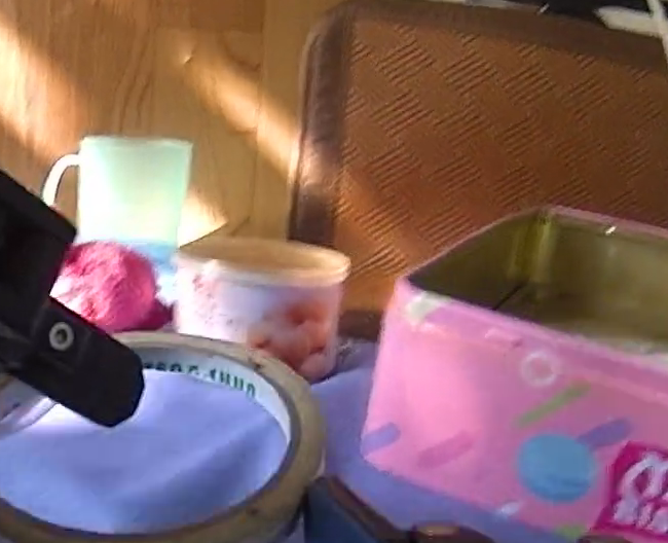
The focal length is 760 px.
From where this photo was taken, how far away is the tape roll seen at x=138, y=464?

approximately 26.5 centimetres

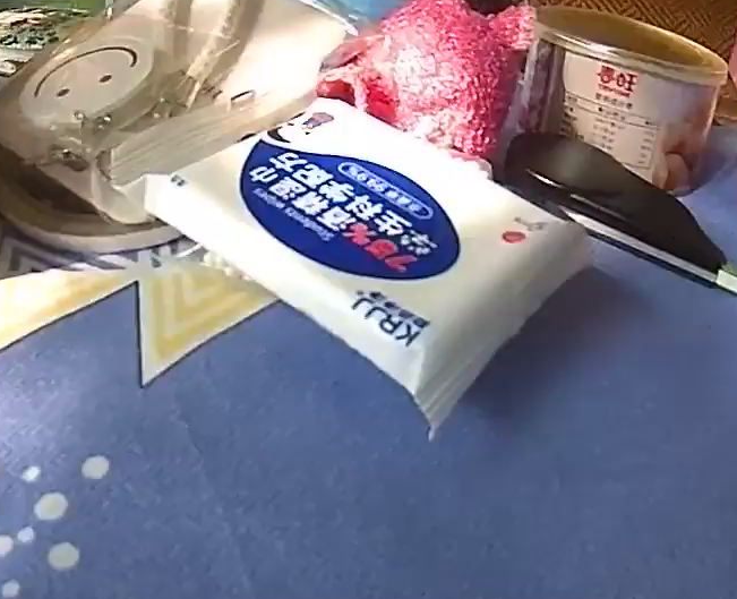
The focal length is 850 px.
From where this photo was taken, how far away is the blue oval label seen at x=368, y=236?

approximately 20.4 centimetres

